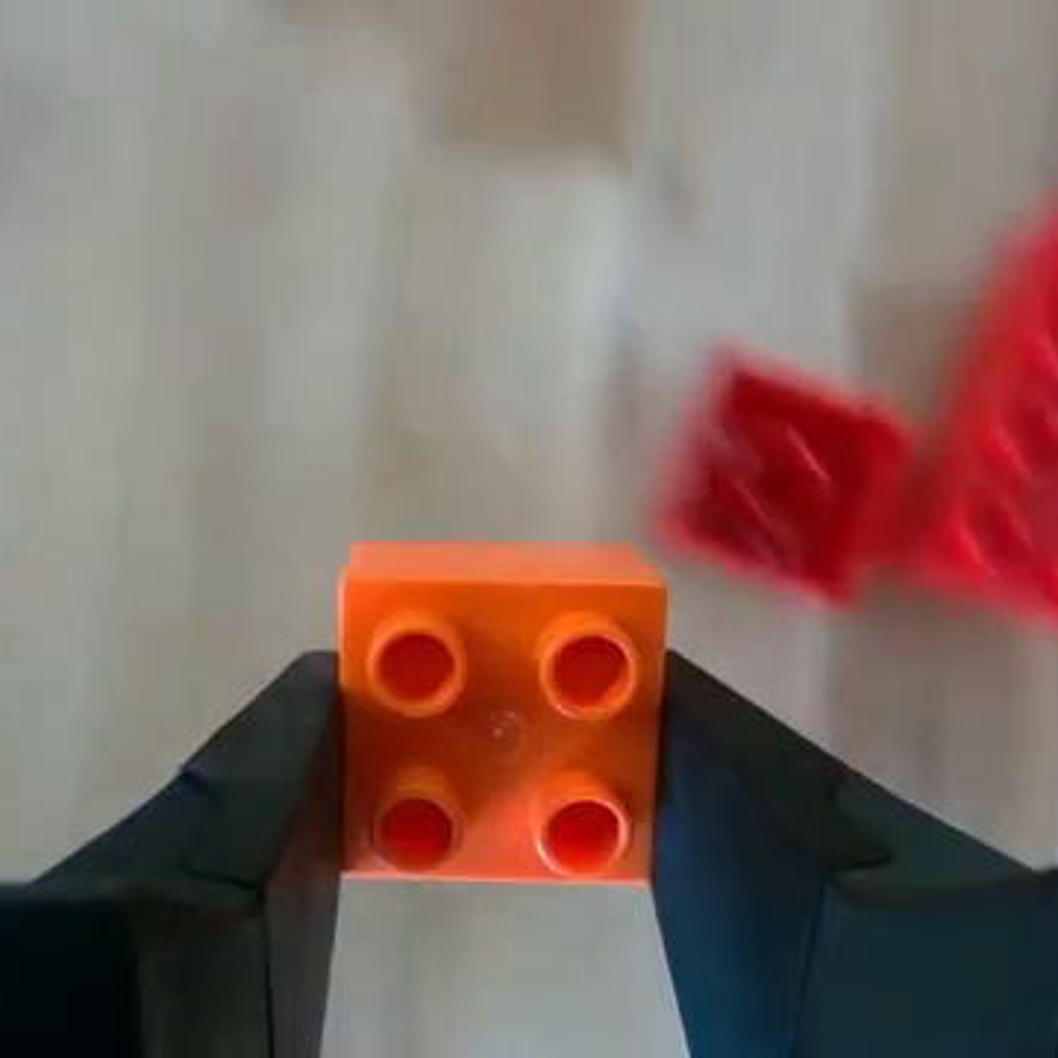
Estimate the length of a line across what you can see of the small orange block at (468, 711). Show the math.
Real size ≈ 3.0 cm
Opposite edges: (346, 709), (661, 715)
Size in pixels = √((661 - 346)² + (715 - 709)²) = 315 px
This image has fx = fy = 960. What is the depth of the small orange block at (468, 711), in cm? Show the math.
Depth = focal length × real size / size in pixels = 960 × 3.0 / 315 = 9.1 cm
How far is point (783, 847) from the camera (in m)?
0.067
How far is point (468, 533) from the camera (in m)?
0.174
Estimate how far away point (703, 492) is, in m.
0.153
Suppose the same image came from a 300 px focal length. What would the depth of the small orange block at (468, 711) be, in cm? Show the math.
Depth = focal length × real size / size in pixels = 300 × 3.0 / 315 = 2.9 cm
